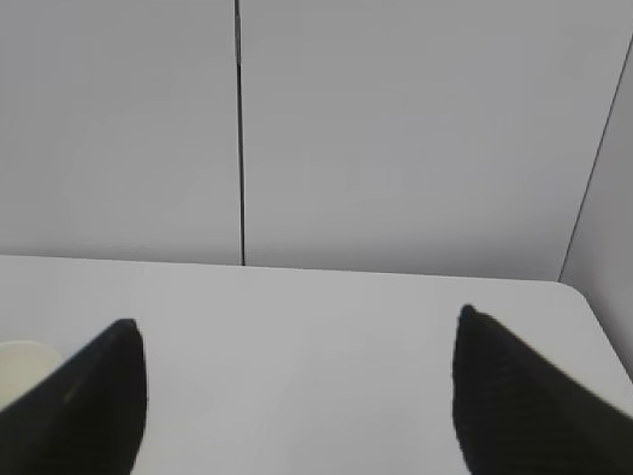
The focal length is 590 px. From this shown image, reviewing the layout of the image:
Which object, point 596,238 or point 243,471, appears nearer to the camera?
point 243,471

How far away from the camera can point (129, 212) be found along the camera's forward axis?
0.68m

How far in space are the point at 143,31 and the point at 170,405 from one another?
0.35 meters

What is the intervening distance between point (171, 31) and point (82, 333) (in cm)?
30.8

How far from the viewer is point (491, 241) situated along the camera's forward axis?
71.6cm

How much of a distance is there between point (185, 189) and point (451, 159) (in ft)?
0.98

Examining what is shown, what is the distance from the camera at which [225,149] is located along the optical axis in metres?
0.64

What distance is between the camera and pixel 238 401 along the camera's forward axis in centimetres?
52.0

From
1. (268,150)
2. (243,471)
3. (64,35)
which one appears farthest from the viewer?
(268,150)

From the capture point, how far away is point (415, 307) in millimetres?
636

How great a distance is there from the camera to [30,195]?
0.66m

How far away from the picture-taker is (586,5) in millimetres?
569

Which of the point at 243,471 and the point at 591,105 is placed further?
the point at 591,105

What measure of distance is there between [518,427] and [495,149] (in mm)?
594

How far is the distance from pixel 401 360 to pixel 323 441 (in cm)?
12.1

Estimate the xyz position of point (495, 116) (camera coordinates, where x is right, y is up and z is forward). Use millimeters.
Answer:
(189, 129, 627)

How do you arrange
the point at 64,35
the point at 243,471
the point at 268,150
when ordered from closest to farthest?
the point at 243,471 → the point at 64,35 → the point at 268,150

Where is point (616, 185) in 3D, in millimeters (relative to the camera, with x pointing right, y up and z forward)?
(313, 54, 626)

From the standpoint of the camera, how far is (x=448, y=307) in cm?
63.8

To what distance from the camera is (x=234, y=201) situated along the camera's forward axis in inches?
26.57

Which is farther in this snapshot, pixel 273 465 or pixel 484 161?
pixel 484 161

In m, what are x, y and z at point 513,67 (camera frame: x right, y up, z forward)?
(0.198, 0.171, 0.599)

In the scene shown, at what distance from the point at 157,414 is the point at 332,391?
0.502 ft
